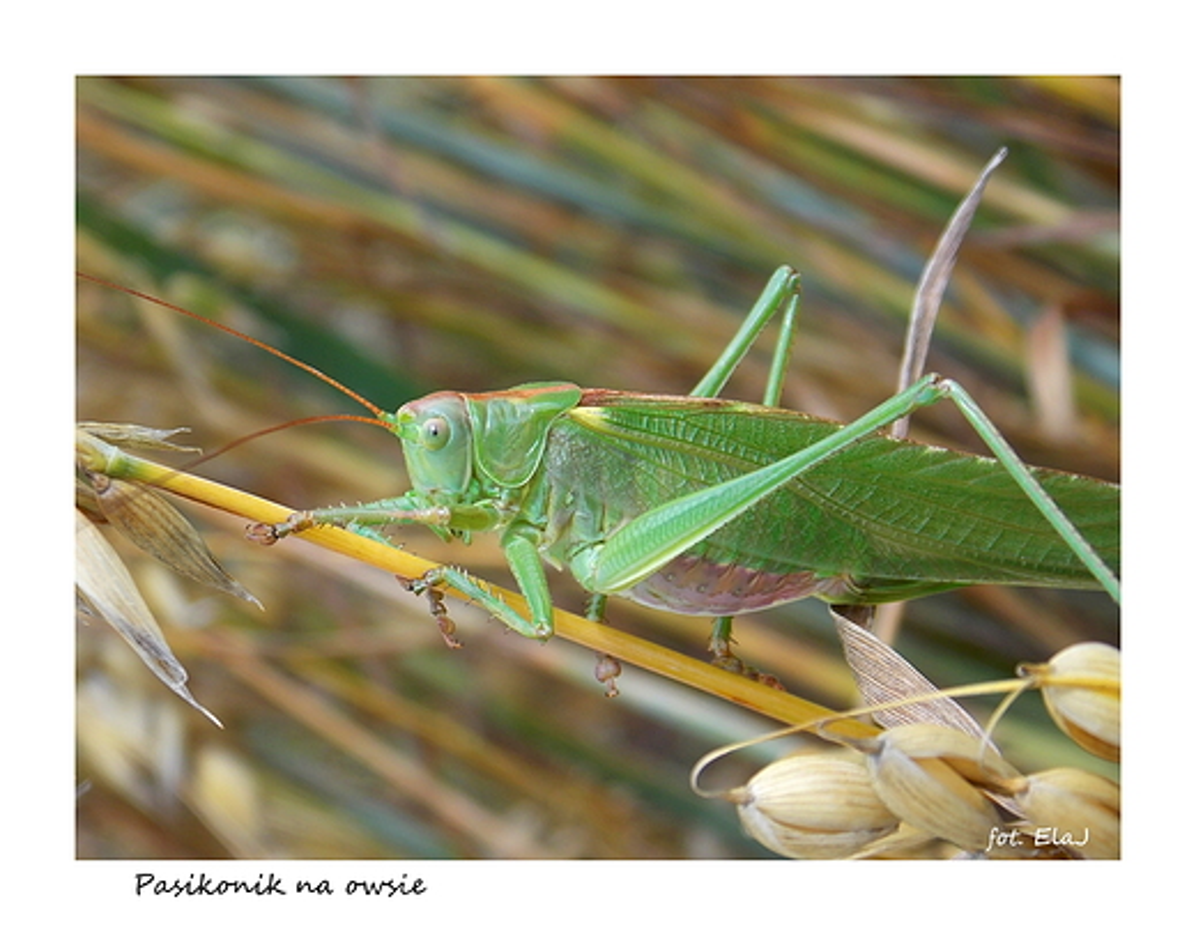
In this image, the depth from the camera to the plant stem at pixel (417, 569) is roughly 75 millimetres.
